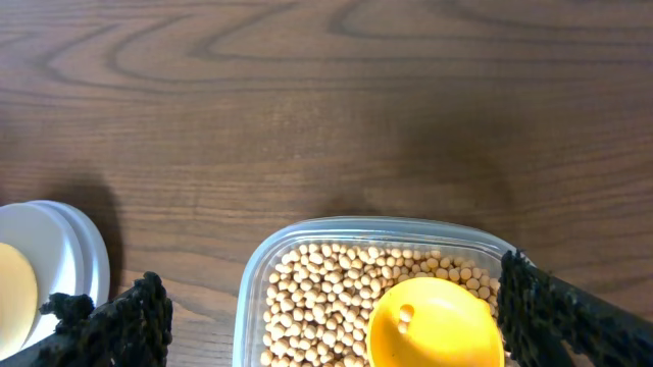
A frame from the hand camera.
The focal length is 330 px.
### What is the full left/right, up/down, forward/back move of the jaws toward the yellow scoop located at x=447, y=336, in cm? No need to be exact. Count left and up and forward as positive.
[-7, -8, 5]

### what's the side-to-side gap from the fingers to the container located at x=420, y=234
Use cm. No need to be exact. Positive means left.
-5

### 4 centimetres forward along the gripper axis — would that still leave it short of the container located at x=420, y=234?
yes

